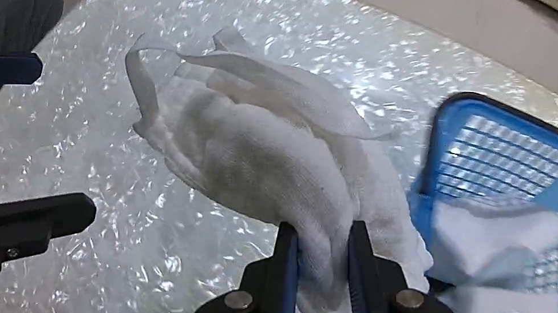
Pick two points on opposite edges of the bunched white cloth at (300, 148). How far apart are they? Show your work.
Real size: about 5.7 cm
Endpoints: (232, 210), (350, 103)
Size in pixels = sqrt((350 - 232)^2 + (210 - 103)^2) = 159 px
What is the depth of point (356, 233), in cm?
10.1
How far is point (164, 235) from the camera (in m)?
0.294
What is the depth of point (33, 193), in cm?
28.5
